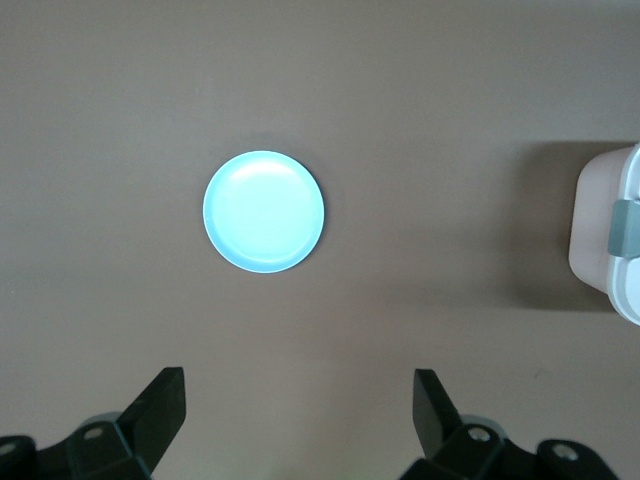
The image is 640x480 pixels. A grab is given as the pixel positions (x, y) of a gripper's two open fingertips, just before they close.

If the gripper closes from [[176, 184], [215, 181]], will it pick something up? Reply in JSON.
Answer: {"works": false, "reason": "finger_hits_object"}

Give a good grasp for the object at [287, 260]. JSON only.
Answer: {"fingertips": [[241, 148], [250, 174]]}

